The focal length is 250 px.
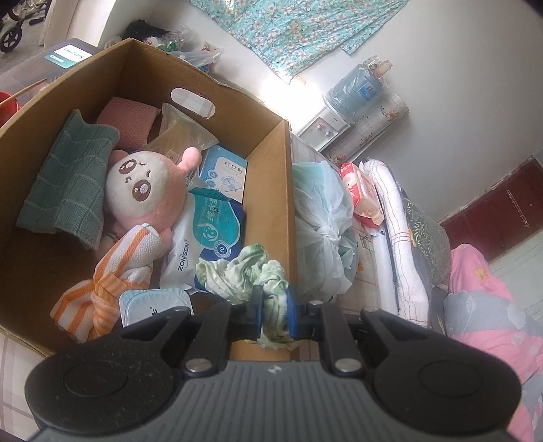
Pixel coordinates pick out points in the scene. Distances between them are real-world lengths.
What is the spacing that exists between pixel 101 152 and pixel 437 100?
2.31 meters

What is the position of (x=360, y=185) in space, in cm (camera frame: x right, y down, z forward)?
(22.3, -12.1, 62.8)

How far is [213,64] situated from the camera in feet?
4.94

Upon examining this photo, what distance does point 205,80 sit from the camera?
1.055 ft

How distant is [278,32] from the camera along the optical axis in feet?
4.43

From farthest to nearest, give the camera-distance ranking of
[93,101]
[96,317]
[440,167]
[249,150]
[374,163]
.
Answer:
[440,167] > [374,163] > [249,150] > [93,101] > [96,317]

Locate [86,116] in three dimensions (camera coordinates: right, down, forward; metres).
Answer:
(-0.250, -0.153, 0.242)

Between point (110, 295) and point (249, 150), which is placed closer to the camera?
point (110, 295)

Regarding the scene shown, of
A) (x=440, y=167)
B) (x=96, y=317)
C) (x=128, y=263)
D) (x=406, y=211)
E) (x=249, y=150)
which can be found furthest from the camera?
(x=440, y=167)

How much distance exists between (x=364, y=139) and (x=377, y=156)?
0.36 metres

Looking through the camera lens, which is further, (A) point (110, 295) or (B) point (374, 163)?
(B) point (374, 163)

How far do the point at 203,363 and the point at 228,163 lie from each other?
13.98 inches

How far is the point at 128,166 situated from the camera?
21.5 cm

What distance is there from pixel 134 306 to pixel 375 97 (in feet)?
6.40

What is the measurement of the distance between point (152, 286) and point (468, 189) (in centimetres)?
319.2

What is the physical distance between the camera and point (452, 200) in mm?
2443

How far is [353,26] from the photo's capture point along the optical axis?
1258mm

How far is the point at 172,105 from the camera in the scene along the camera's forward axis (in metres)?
0.34

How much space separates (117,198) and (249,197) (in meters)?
0.18

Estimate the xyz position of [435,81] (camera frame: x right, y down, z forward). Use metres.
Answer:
(1.299, -1.206, 1.464)

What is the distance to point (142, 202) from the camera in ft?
0.70

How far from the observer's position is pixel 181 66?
29.8 cm

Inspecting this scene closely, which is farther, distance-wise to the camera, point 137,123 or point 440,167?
point 440,167
